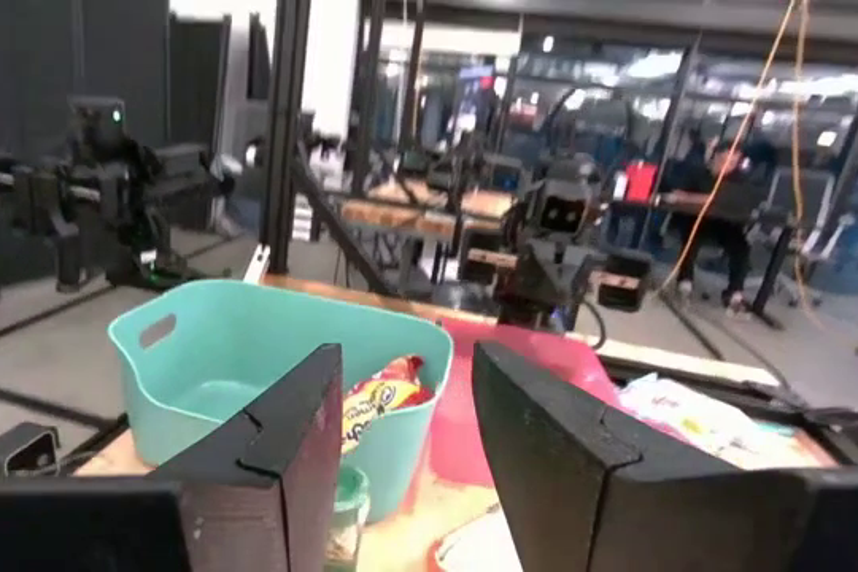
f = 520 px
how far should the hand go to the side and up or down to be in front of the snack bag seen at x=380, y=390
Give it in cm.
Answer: left: 0.1 cm, down: 18.2 cm
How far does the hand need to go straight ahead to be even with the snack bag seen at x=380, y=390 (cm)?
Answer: 28.2 cm
